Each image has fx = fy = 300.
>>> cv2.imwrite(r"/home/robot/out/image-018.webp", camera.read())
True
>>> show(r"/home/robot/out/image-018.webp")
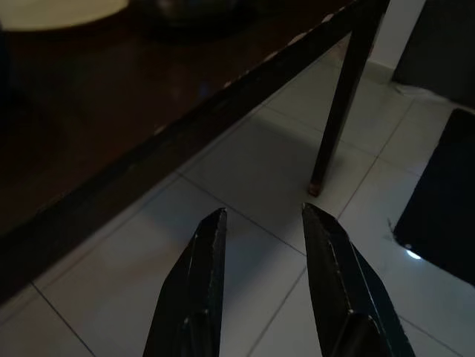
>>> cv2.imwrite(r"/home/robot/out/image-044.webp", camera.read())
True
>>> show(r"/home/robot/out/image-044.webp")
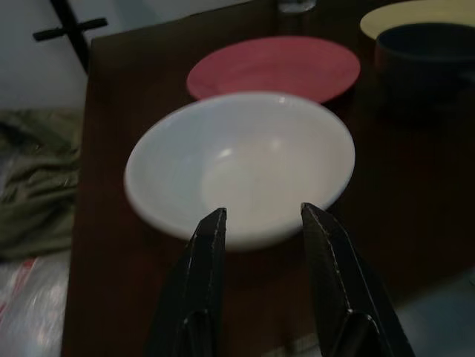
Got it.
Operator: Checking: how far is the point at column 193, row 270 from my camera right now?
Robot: 2.9 inches
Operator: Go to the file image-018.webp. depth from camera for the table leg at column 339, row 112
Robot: 29.0 inches
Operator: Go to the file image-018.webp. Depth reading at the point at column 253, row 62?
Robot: 11.6 inches
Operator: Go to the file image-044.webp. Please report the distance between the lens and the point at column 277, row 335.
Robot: 6.5 inches
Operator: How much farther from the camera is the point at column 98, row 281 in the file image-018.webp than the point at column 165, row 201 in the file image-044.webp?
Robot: 23.1 inches
